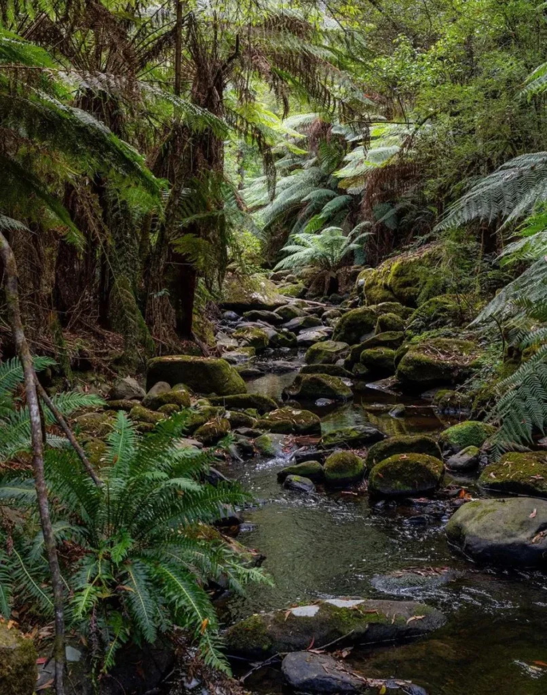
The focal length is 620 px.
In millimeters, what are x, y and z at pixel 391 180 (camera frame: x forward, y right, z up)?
(12484, 2384, 3373)

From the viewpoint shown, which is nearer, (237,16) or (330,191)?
(237,16)

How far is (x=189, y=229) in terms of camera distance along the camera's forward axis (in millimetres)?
6973

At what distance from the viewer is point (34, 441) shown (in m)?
1.10

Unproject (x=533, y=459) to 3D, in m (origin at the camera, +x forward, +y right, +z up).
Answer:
(4.42, 1.86, -0.80)

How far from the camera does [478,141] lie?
296 inches

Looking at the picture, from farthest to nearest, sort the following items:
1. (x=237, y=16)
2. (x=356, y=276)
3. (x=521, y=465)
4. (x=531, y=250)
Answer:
(x=356, y=276) > (x=237, y=16) > (x=521, y=465) > (x=531, y=250)

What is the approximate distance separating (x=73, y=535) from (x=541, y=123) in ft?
21.5

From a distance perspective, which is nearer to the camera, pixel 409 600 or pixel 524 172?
pixel 409 600

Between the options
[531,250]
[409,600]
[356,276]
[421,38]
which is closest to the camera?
[409,600]

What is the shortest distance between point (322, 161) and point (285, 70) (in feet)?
32.7

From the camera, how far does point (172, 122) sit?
18.9ft

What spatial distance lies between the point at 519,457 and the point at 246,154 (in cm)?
1306

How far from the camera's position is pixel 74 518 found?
91.6 inches

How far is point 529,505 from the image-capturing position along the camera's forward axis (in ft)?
11.7

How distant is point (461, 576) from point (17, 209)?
284 centimetres

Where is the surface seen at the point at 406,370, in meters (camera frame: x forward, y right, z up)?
(7.40, 1.59, -0.27)

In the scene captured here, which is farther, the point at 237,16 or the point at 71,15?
the point at 237,16

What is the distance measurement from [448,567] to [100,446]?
7.28ft

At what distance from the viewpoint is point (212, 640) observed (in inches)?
83.6

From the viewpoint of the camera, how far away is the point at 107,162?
7.68 feet

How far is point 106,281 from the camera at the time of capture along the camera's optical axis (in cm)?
582

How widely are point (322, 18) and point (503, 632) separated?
5489 mm
